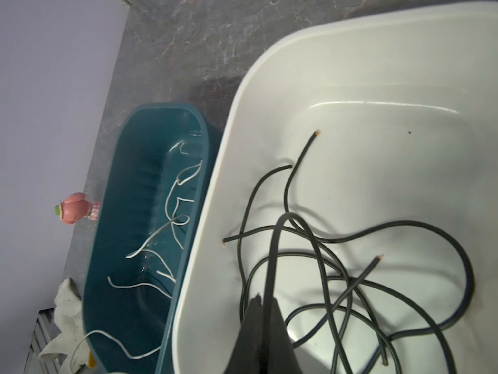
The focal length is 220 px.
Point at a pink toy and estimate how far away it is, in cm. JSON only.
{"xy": [76, 207], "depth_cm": 37.5}
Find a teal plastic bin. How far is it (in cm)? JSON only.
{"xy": [166, 139], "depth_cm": 28.1}
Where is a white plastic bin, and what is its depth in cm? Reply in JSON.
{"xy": [431, 93], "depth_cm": 13.1}
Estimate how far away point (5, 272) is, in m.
0.445
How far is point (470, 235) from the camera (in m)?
0.119
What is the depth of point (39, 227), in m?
0.471
